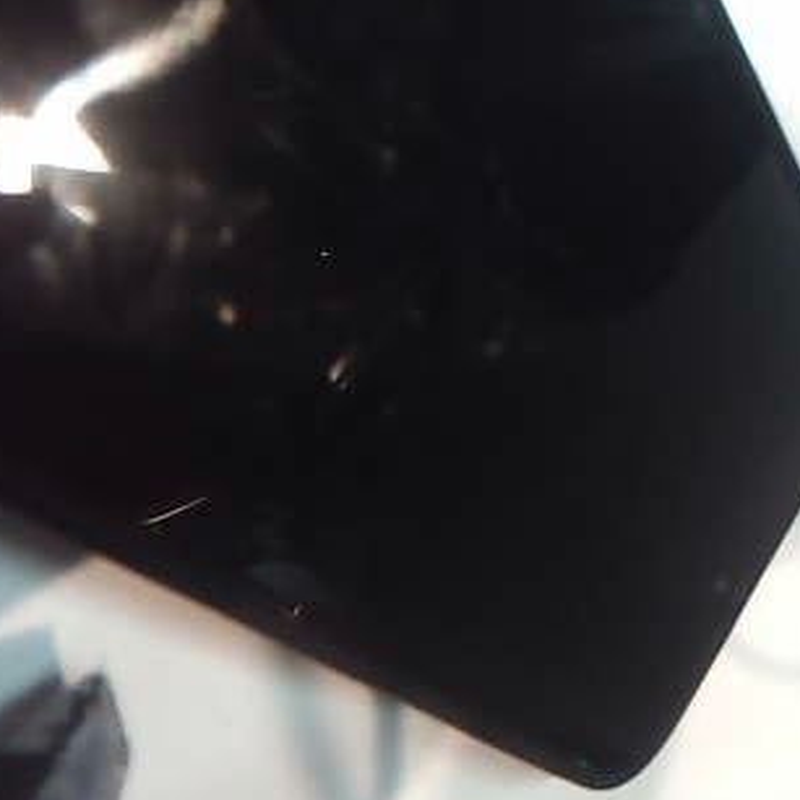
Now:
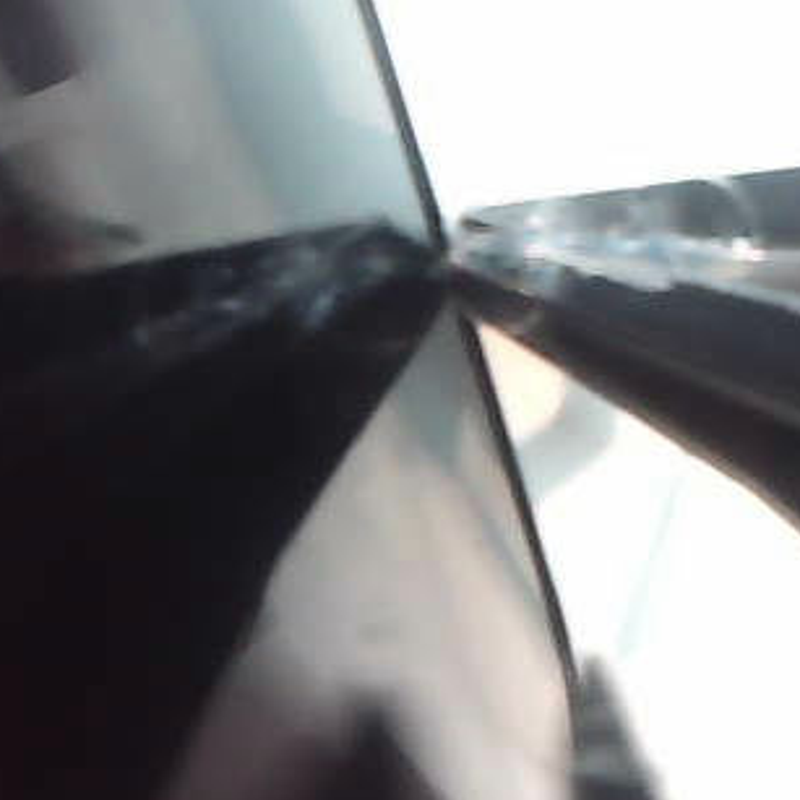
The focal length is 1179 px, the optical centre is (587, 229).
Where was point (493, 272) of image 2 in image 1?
moved
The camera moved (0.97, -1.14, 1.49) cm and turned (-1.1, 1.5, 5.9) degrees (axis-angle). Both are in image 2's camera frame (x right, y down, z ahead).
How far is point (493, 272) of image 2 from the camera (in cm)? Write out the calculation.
Same point in image 1: it moved, so can't triangulate
Estimated depth ≈ 11.0 cm
